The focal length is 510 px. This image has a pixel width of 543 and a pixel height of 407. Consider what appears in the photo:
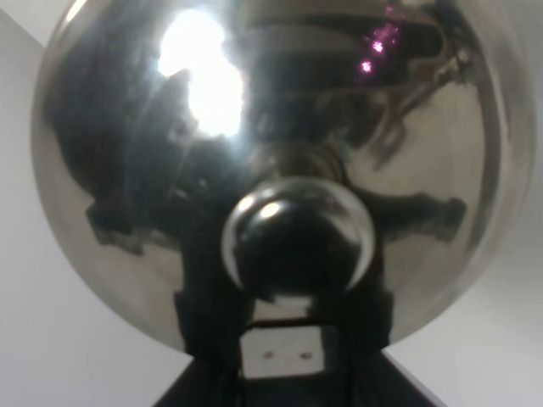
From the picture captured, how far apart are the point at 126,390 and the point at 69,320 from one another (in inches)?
2.28

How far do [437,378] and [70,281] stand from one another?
0.764 feet

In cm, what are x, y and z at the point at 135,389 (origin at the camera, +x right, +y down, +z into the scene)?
(-8.6, 12.0, 33.1)

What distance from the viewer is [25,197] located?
353 millimetres

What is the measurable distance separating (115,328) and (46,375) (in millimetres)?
48

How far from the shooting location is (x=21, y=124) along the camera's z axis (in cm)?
37.0

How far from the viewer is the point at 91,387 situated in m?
0.325

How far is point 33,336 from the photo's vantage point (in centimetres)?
32.5

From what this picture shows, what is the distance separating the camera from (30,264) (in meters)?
0.338

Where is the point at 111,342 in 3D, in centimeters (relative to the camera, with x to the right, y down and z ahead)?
(-10.2, 9.1, 33.5)

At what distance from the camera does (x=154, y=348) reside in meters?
0.342

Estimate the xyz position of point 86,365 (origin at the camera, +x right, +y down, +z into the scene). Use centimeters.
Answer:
(-11.5, 10.3, 32.7)

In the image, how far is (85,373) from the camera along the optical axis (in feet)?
1.070

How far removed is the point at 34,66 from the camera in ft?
1.250

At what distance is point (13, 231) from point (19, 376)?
9.2 centimetres

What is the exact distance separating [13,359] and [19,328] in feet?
0.063

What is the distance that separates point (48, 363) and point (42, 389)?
0.051 ft

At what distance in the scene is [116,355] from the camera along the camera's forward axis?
33.4 centimetres
